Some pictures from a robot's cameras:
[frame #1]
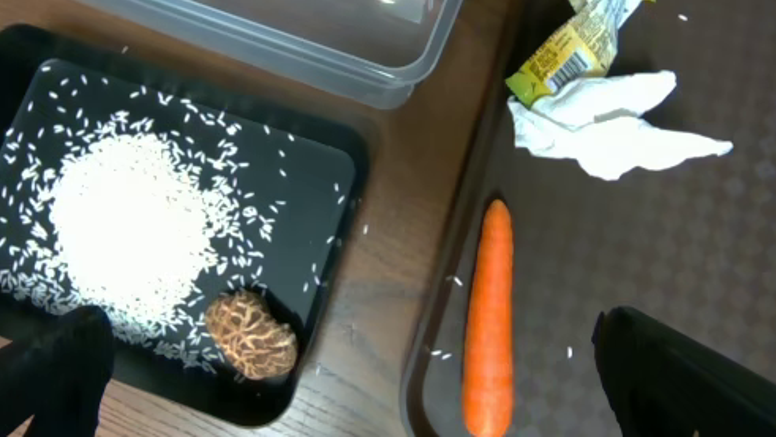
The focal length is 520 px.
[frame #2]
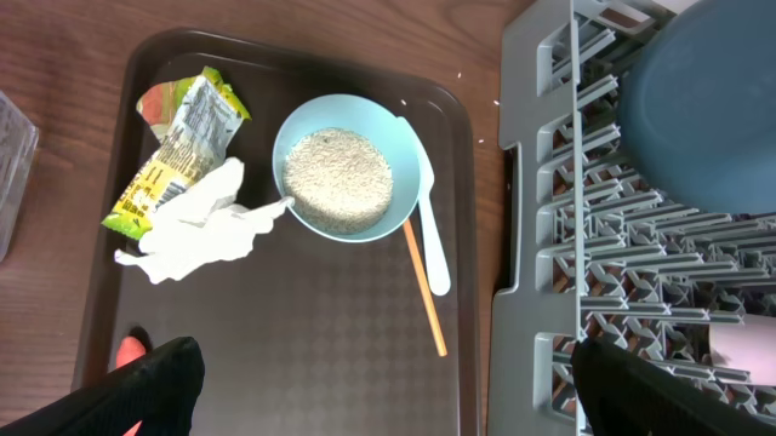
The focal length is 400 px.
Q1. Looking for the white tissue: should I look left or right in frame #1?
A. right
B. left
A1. A

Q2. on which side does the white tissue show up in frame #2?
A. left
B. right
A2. A

